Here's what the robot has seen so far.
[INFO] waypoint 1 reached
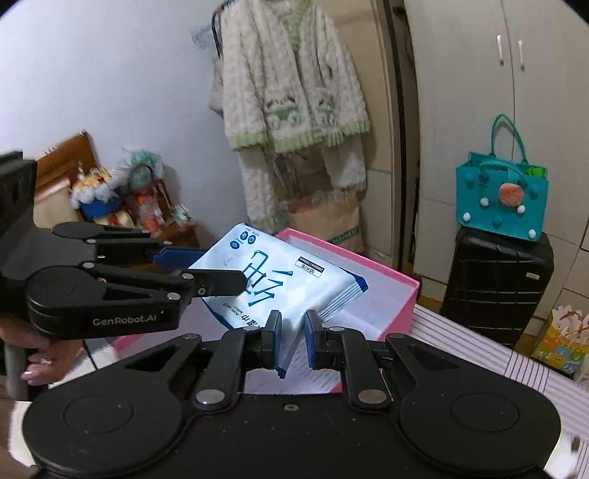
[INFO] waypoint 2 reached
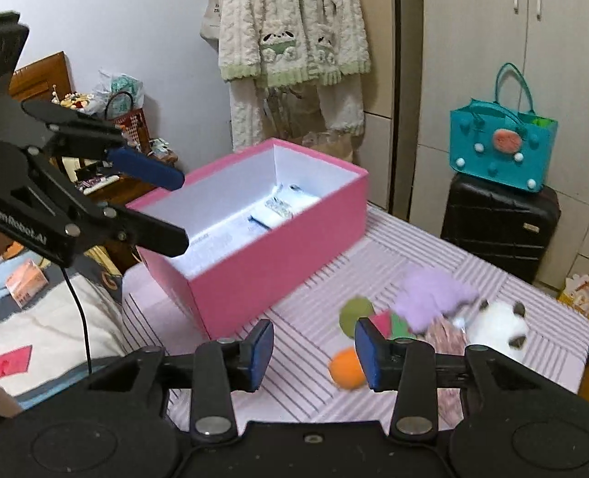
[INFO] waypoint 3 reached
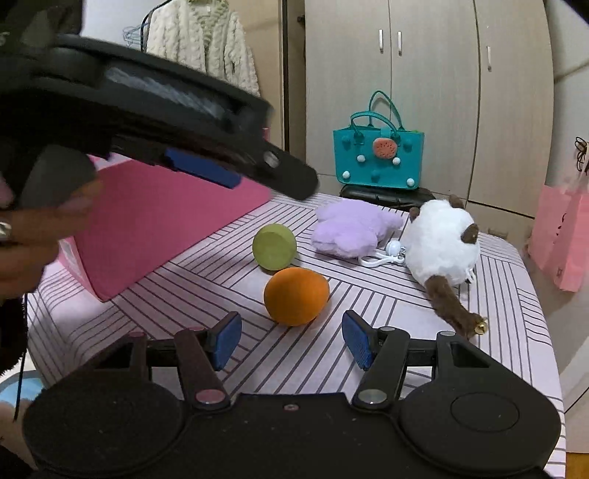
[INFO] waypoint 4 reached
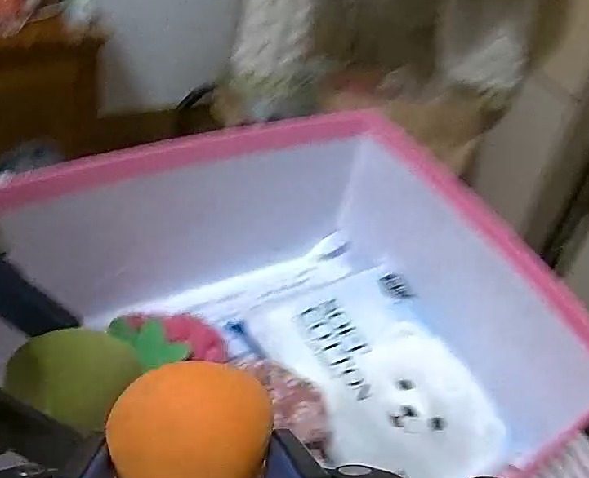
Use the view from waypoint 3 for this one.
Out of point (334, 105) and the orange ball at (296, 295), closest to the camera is the orange ball at (296, 295).
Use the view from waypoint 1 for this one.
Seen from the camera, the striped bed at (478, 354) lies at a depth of 0.282m.
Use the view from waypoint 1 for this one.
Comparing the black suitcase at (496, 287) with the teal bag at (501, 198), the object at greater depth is the black suitcase.
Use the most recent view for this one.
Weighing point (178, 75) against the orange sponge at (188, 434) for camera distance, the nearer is the orange sponge at (188, 434).
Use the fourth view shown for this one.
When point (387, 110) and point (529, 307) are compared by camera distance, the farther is point (387, 110).
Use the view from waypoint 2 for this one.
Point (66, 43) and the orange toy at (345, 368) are 1.559m apart.
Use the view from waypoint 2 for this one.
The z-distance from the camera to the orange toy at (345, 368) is 0.307m.
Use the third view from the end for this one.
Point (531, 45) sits 0.704m from the camera.
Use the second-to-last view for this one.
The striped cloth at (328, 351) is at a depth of 0.170m.
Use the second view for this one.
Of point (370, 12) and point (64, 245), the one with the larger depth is point (370, 12).
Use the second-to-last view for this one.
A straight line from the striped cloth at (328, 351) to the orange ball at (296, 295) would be 0.043m long.
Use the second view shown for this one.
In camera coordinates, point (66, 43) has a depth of 1.010m.
